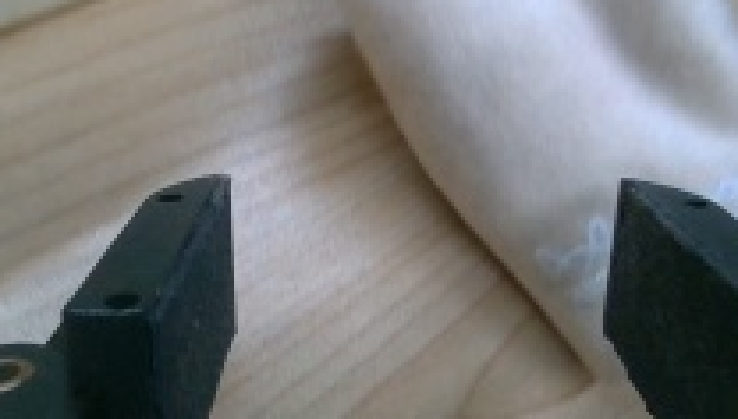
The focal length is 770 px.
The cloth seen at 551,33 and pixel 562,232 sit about 0.033 m from each other.
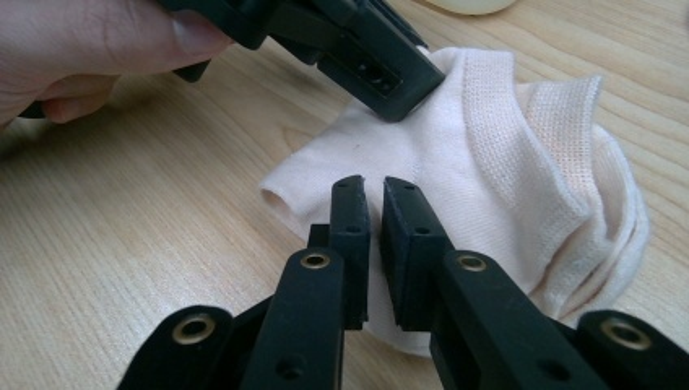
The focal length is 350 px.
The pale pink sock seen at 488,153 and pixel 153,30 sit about 0.098 m from each other.
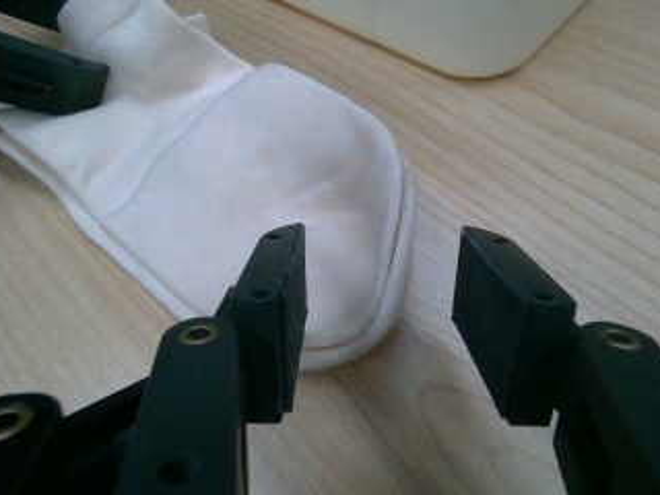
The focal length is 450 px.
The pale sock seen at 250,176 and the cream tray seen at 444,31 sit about 0.086 m from each other.
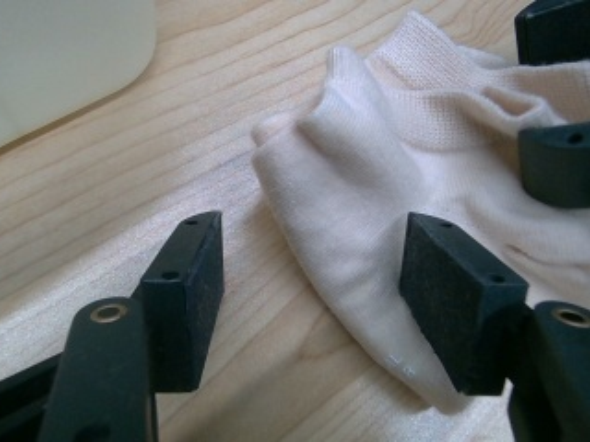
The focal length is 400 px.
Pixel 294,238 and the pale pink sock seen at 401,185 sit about 0.028 m from each other.
